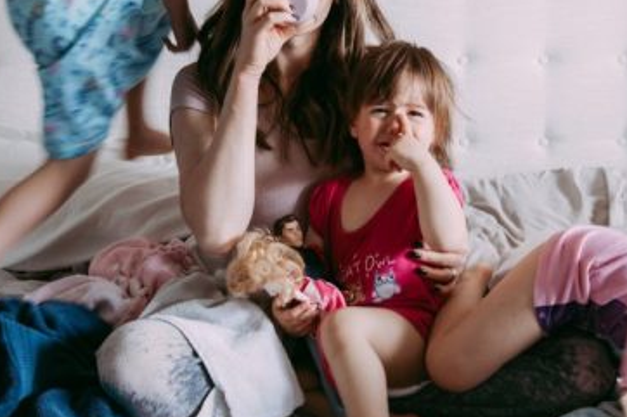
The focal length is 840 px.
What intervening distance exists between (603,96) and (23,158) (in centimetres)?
133

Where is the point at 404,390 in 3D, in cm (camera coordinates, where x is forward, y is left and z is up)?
(117, -13, -25)

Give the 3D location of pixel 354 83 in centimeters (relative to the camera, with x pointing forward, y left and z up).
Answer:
(122, -6, 18)

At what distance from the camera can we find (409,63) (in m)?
1.19

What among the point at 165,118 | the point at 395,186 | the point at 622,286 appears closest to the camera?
the point at 622,286

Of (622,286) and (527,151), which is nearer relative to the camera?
(622,286)

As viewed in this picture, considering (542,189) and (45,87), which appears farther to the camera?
(542,189)

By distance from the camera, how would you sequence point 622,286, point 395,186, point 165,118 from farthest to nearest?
1. point 165,118
2. point 395,186
3. point 622,286

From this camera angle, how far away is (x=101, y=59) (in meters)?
1.06

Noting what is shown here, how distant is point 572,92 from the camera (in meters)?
1.99

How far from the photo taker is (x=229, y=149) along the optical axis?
44.2 inches

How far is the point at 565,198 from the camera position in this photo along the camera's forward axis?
180cm

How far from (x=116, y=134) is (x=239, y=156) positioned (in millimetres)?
200

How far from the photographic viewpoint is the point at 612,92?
199cm

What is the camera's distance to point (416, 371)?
1.17 meters

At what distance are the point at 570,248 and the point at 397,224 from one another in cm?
25

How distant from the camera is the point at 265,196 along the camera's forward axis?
1304 millimetres

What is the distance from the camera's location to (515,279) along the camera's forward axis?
112cm

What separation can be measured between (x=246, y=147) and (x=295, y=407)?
1.16ft

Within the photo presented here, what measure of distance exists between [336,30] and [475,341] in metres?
0.49

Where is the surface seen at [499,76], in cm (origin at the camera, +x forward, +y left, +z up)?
(197, -44, 31)

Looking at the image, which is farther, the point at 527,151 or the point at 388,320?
the point at 527,151

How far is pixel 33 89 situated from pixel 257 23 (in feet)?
3.31
